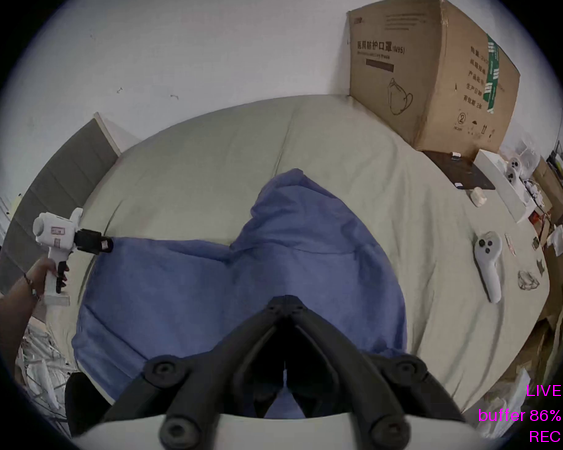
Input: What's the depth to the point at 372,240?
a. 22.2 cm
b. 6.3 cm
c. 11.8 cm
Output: a.
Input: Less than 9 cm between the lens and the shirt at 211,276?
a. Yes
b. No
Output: b.
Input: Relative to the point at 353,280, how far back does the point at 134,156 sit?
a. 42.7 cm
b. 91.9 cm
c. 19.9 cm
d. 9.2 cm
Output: a.
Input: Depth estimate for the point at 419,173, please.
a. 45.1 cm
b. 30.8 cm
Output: b.
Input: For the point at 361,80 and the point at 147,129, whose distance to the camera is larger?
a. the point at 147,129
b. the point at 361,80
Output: a.
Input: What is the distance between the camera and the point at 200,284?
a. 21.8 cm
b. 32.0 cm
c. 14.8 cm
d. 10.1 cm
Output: a.
